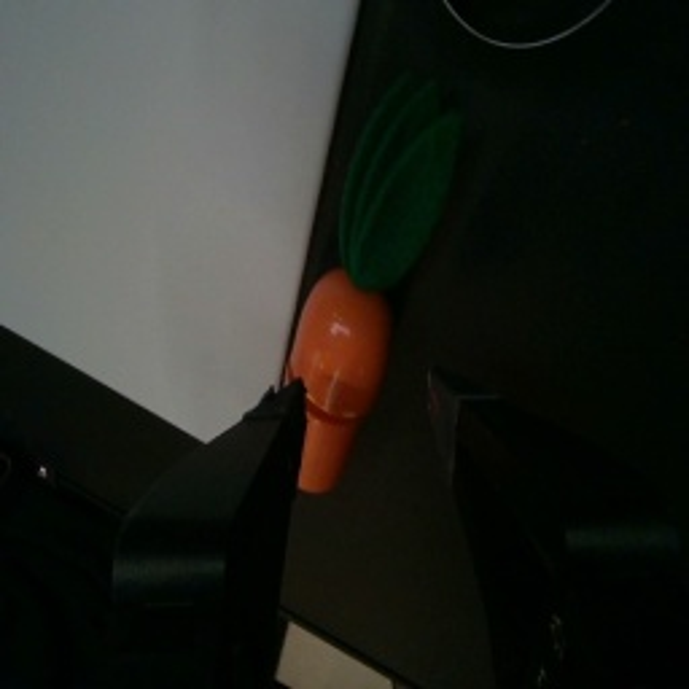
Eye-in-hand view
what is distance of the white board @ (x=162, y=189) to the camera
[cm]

18 cm

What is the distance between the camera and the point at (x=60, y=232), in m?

0.21 m

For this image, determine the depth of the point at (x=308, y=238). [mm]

162 mm

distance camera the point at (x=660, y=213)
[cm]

12 cm

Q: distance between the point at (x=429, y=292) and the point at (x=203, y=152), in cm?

10 cm

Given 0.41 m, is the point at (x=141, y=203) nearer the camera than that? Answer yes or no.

Yes

